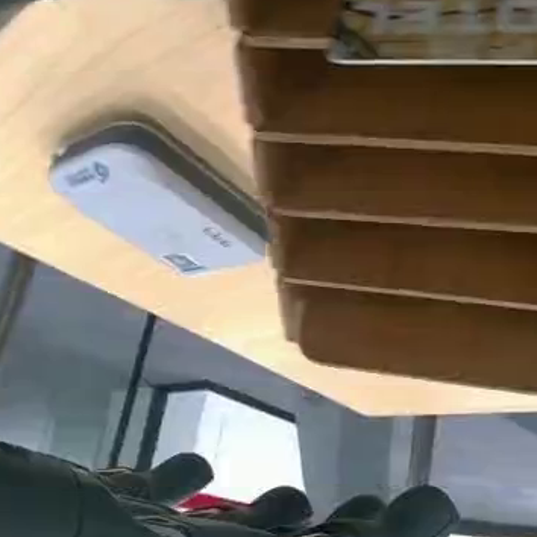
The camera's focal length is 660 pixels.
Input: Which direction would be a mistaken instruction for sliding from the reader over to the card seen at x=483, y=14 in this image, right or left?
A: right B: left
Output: B: left
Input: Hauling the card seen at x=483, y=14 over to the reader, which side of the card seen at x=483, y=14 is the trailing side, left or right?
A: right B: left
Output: A: right
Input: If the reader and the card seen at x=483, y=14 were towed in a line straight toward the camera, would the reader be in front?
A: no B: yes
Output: A: no
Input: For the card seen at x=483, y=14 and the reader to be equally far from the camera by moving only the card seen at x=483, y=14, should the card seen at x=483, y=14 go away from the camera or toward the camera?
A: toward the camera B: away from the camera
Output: B: away from the camera
